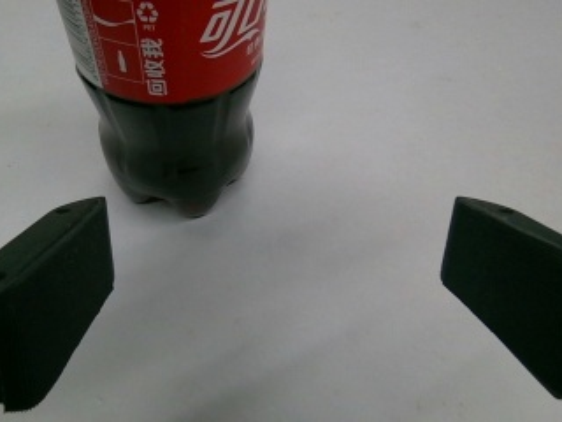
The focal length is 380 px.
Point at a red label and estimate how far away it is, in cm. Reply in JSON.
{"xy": [176, 48], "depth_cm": 10.4}
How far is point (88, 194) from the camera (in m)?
0.163
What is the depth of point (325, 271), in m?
0.155
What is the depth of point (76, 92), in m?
0.199
